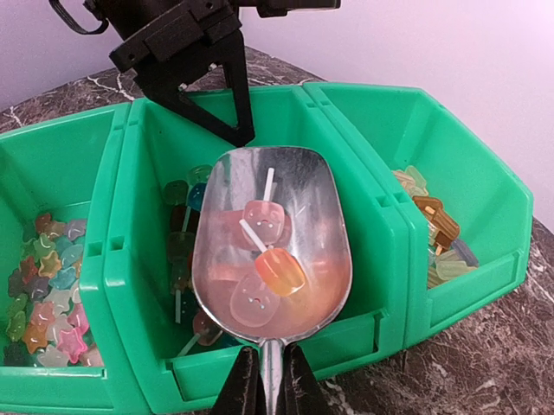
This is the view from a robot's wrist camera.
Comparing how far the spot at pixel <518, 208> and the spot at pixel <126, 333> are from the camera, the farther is the spot at pixel <518, 208>.
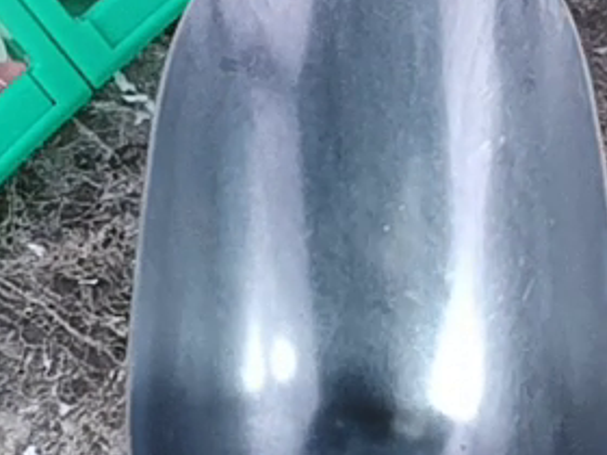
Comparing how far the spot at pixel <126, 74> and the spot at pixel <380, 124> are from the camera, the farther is the spot at pixel <126, 74>.
